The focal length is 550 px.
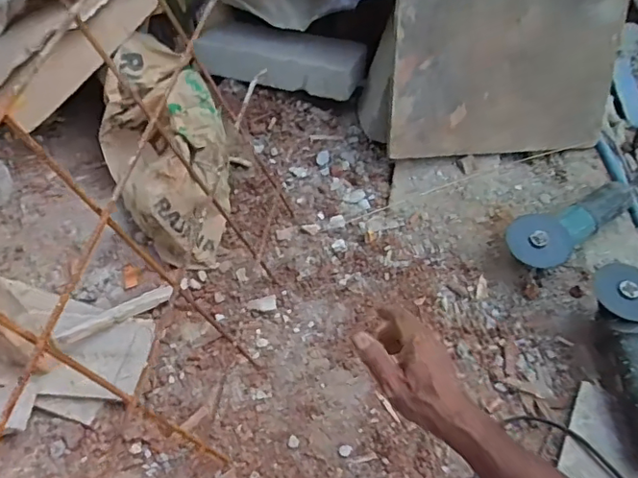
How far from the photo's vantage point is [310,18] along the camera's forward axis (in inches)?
42.46

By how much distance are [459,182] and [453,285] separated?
20.7 cm

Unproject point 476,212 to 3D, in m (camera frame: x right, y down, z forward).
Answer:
(0.284, -0.048, 0.998)

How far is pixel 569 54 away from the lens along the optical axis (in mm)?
1006

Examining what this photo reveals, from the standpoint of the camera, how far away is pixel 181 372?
0.871 metres

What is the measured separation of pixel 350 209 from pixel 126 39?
0.521 m

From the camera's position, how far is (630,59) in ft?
4.429

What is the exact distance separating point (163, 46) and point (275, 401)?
2.236 feet

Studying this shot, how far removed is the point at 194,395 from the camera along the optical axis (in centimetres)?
85.2

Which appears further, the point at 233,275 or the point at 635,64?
the point at 635,64

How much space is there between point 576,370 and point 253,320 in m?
0.506

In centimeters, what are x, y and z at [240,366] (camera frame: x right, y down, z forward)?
(-12.3, 19.9, 86.9)

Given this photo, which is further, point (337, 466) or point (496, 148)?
point (496, 148)

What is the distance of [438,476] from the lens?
2.549ft

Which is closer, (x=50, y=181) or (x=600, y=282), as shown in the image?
(x=600, y=282)

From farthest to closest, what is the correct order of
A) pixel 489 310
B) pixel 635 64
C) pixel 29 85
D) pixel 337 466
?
1. pixel 635 64
2. pixel 29 85
3. pixel 489 310
4. pixel 337 466

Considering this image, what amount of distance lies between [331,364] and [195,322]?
0.780 ft

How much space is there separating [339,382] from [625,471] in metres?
0.398

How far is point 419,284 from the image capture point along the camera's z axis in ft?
3.088

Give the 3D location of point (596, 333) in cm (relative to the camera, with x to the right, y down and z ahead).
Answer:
(41.1, 14.0, 81.9)

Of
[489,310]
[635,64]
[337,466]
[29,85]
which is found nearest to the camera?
[337,466]

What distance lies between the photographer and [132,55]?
3.300 ft

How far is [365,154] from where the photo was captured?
43.48 inches
